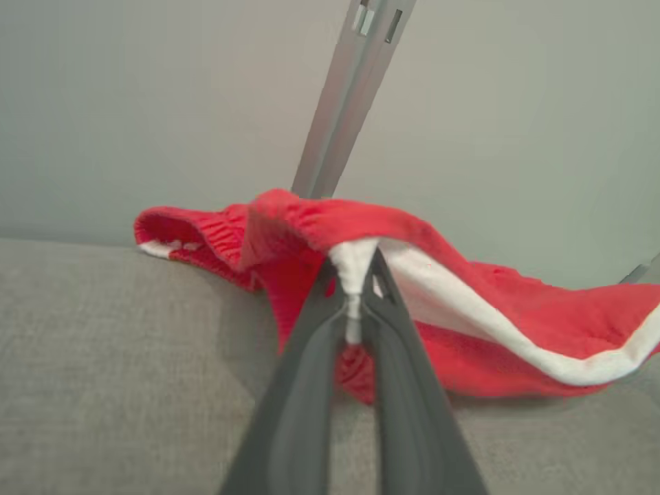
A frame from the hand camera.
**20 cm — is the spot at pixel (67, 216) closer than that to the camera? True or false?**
False

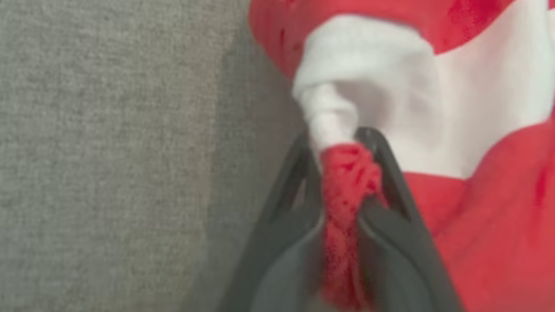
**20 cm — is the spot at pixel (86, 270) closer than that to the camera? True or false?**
True

